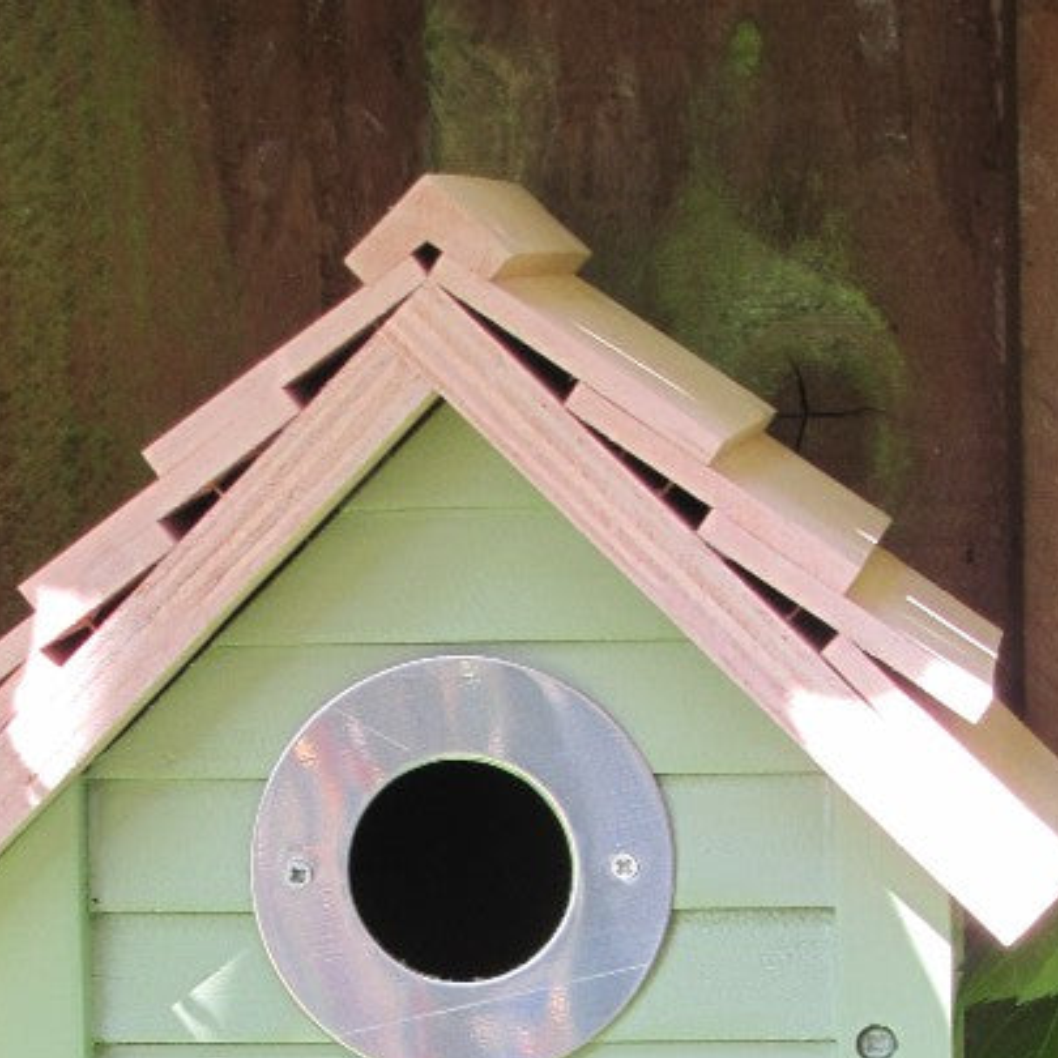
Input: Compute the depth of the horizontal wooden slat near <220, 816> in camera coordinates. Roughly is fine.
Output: About 649 mm.
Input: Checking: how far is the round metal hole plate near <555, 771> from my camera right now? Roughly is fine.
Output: About 642 mm.
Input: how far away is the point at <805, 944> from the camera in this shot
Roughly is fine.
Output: About 642 mm.
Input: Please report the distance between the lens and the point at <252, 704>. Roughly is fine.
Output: About 648 mm.
